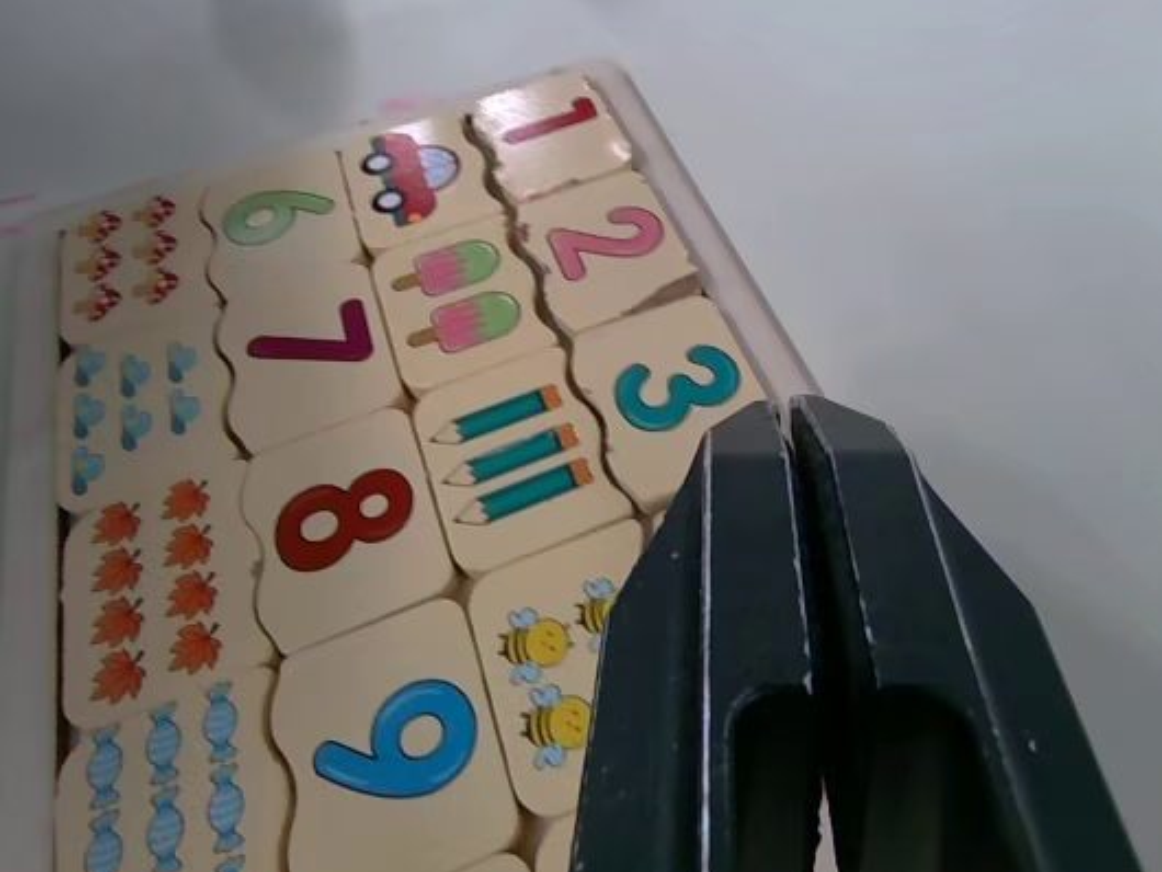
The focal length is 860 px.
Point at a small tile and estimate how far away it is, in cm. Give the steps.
Position in the image: (382, 724)
Edge pixels: (294, 782), (493, 730)
Apparent span = sqrt((493 - 294)**2 + (782 - 730)**2) = 206 px
Actual span ~ 2.7 cm
Depth = focal length * actual span / apparent span = 860 * 2.7 / 206 = 11.3 cm
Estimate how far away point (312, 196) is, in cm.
17.8
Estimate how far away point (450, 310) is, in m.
0.158
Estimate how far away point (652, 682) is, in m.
0.060
